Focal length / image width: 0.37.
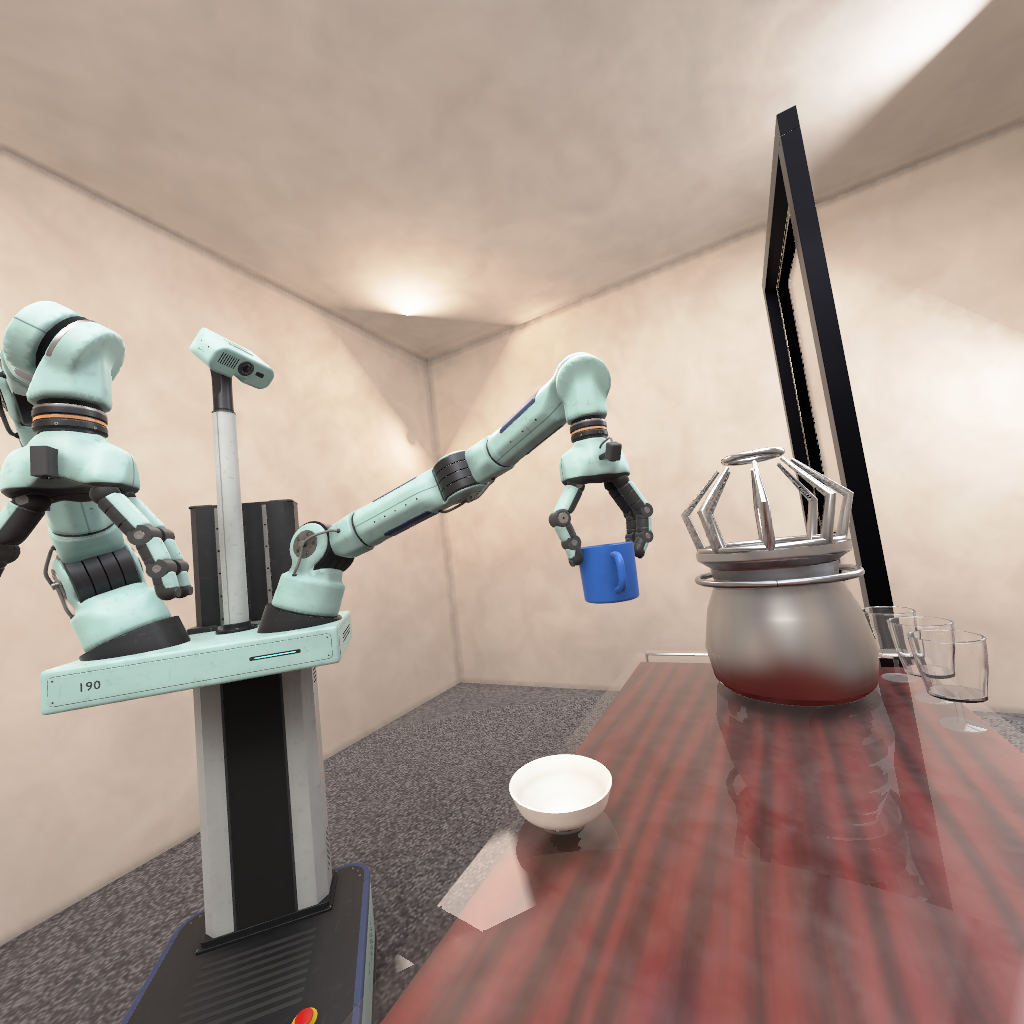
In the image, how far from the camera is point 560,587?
10.961ft

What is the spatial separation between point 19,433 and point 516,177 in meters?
2.295

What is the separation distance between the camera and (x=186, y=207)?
2.092 metres

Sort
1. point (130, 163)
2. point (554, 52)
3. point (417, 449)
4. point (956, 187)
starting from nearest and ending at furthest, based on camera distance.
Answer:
point (554, 52)
point (130, 163)
point (956, 187)
point (417, 449)

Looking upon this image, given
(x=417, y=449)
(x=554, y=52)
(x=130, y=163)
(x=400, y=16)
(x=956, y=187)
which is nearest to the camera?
(x=400, y=16)

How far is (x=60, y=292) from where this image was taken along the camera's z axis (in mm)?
1815

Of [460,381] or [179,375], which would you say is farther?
[460,381]

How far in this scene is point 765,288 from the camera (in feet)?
6.796

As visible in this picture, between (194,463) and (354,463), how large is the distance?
3.422 ft

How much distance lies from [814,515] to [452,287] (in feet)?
9.143

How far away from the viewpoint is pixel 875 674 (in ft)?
2.560

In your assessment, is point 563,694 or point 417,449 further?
point 417,449

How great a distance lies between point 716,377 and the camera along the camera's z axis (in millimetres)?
2833

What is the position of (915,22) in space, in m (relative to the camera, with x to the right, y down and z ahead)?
(1.594, -1.934, 1.665)

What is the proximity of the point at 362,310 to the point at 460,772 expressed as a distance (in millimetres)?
3104

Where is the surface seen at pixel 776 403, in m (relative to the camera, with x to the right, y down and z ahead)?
(1.673, -0.686, 2.665)

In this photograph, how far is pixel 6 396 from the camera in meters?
0.655

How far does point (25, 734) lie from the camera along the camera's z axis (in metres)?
1.553

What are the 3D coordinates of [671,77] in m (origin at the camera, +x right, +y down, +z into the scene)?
(0.666, -1.814, 1.760)

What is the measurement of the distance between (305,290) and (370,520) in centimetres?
260.5

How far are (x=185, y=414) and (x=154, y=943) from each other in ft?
6.985

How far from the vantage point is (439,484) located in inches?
35.82

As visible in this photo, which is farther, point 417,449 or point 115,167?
point 417,449
